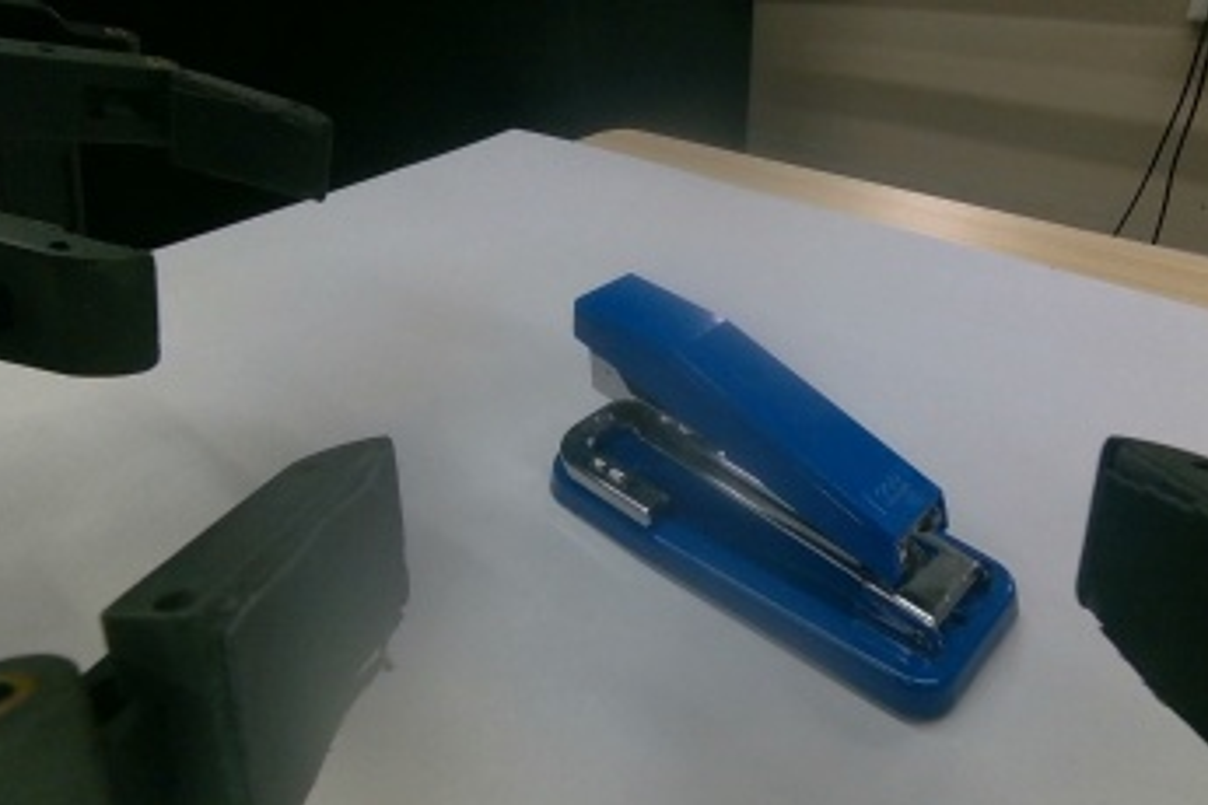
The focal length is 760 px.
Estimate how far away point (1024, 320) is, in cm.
30.3
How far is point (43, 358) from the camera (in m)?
0.12
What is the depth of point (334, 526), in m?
0.08
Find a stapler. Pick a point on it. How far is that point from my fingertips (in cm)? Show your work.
Where the fingertips would meet: pixel (731, 463), depth ≈ 11.2 cm
Stapler: pixel (719, 467), depth ≈ 20.4 cm
Ahead = object depth - fingertip depth = 20.4 - 11.2 = 9.2 cm
Right of the fingertips ≈ 0.4 cm
Down from the fingertips ≈ 0.7 cm
Distance = √(ahead² + right² + down²) = √(9.2² + 0.4² + 0.7²) = 9.2 cm
